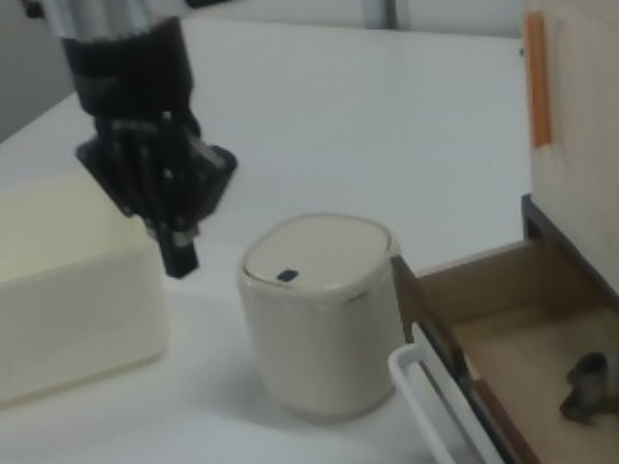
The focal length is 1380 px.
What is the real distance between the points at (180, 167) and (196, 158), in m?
0.02
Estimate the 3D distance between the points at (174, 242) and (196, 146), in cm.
8.2
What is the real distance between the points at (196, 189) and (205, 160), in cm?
2.0
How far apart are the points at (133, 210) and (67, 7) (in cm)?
15.8
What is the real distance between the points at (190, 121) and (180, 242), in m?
0.09
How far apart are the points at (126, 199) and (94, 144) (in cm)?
4.3
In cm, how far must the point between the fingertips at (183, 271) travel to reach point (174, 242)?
3.0
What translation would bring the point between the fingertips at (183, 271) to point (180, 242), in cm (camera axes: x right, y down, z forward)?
0.2, -1.9, -2.6
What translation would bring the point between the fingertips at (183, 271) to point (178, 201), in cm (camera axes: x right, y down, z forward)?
0.0, -4.6, -2.3
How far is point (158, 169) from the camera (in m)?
0.88
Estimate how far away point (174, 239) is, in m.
0.92
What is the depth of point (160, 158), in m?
0.88
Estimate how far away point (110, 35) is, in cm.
83.3
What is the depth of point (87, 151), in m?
0.93
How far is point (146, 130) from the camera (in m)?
0.88
